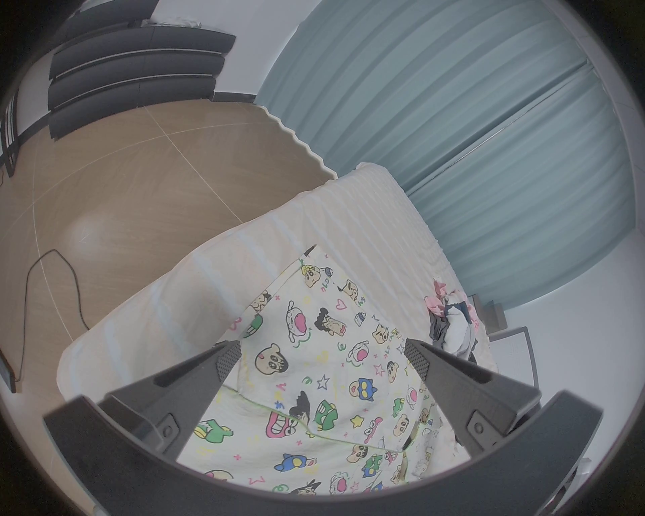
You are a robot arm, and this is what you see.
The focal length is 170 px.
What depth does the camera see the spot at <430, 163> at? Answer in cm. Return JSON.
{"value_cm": 106}
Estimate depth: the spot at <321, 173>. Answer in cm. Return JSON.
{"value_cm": 140}
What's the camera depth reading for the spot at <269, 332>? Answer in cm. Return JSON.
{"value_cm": 21}
